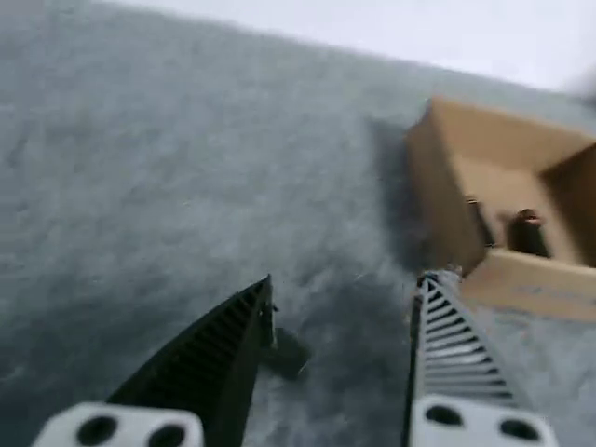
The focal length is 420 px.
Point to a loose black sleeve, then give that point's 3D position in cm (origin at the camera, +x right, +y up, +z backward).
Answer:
[289,355], at (-0.4, -6.1, -19.7)

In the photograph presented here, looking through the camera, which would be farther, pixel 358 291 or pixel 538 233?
pixel 538 233

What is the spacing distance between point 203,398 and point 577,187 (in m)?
0.374

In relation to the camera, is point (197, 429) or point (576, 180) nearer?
point (197, 429)

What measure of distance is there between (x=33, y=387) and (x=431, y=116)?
11.29 inches

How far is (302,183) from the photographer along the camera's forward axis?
296 mm

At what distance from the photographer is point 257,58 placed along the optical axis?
0.392 m

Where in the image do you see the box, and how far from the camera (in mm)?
(438,196), 276 mm

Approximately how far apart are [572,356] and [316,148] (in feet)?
0.715

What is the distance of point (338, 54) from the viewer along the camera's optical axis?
43.5 cm

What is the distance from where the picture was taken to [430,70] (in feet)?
1.530

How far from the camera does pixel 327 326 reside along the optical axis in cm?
22.7

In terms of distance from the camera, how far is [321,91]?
383 mm

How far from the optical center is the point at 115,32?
361 mm

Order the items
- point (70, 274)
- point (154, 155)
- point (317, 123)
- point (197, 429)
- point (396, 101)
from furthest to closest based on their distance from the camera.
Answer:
point (396, 101), point (317, 123), point (154, 155), point (70, 274), point (197, 429)

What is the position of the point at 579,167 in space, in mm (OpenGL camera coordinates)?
(237, 48, -353)

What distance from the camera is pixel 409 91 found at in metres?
0.424

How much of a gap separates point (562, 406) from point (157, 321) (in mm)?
222

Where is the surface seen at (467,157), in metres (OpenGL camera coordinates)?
(0.146, 0.057, -0.360)
